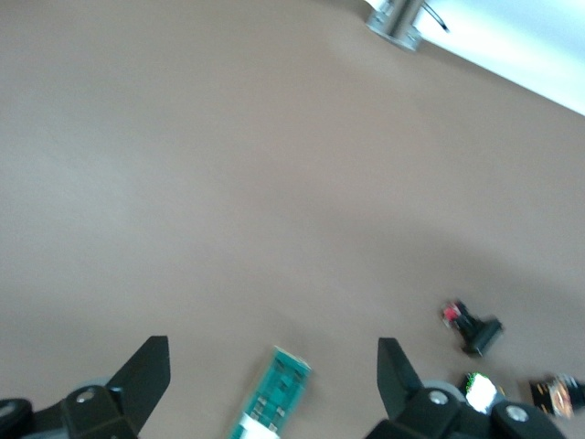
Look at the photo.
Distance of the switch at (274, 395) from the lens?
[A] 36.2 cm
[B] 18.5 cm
[A] 36.2 cm
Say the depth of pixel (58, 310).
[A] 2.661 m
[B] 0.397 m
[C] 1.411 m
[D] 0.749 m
[B] 0.397 m
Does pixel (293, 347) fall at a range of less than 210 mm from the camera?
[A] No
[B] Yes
[A] No
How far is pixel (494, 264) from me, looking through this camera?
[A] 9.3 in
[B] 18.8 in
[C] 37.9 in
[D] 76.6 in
[B] 18.8 in
